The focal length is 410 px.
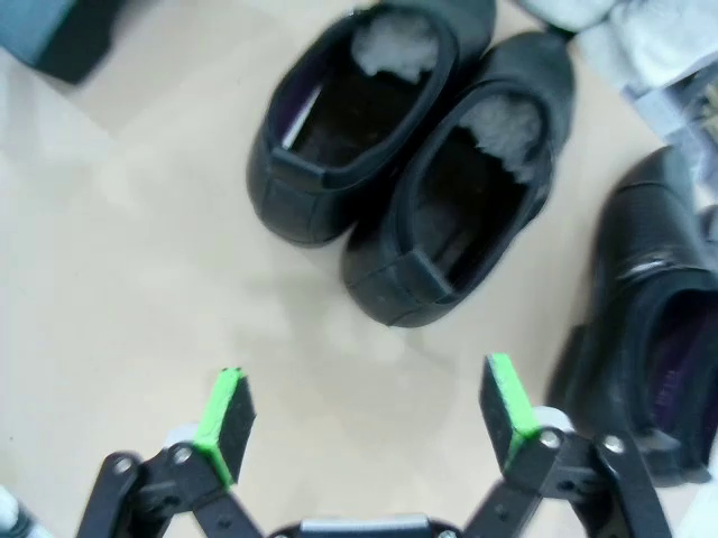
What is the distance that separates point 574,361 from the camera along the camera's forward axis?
10.23 inches

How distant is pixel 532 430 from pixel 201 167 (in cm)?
24.2

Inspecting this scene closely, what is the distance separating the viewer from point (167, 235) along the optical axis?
0.241m

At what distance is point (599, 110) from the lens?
0.297 m

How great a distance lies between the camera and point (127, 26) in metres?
0.246

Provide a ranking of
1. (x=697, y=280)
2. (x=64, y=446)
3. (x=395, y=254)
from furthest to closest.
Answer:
(x=64, y=446)
(x=697, y=280)
(x=395, y=254)

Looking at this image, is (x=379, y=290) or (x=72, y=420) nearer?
(x=379, y=290)

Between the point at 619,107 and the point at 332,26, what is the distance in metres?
0.286

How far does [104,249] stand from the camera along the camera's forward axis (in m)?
0.234

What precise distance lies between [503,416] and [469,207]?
0.188 metres

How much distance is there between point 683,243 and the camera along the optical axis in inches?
8.65

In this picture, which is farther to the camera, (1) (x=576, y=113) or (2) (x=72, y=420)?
(1) (x=576, y=113)

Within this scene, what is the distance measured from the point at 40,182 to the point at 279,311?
0.209 meters

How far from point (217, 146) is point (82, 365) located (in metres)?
0.175

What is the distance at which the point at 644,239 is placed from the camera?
0.769 feet

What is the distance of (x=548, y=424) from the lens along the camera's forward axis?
0.313 feet

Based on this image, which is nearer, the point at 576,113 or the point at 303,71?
the point at 303,71

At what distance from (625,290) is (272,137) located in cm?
22.7

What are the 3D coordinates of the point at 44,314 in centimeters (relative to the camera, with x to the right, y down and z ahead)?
(-22.0, 2.4, 22.3)

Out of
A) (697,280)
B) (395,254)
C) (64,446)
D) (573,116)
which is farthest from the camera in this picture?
(573,116)

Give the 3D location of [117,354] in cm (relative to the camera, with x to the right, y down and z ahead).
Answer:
(-15.8, 4.8, 22.9)

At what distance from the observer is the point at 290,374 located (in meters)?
0.245

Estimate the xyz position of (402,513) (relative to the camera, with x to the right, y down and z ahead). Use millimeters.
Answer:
(29, 159, 246)
